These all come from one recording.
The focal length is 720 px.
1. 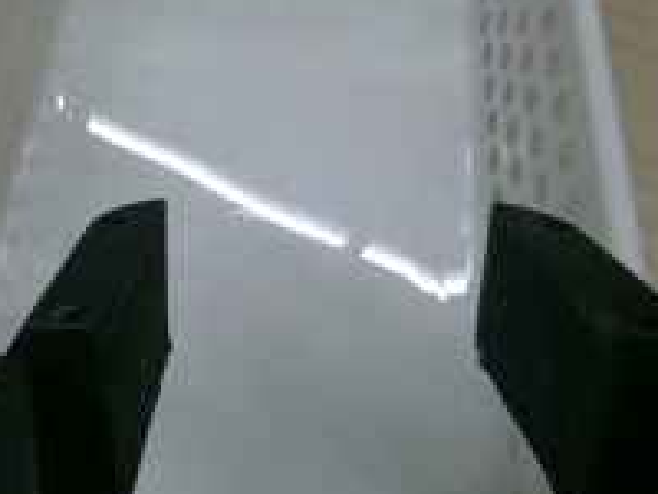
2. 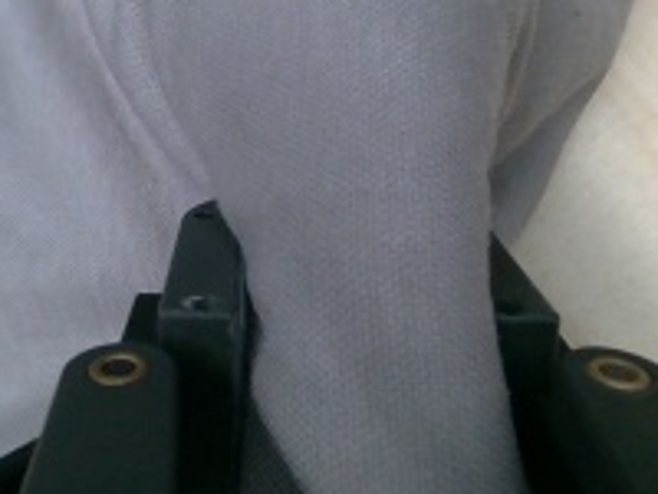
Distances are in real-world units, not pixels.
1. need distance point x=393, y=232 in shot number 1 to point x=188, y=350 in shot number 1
7.3 centimeters
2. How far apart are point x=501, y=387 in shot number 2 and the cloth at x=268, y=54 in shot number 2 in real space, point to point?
4.8 centimeters
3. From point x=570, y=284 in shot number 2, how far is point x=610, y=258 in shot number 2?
0.8 centimeters
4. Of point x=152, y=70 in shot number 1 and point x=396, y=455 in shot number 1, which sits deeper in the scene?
Point x=152, y=70 in shot number 1
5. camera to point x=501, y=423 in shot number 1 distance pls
20.5 centimeters
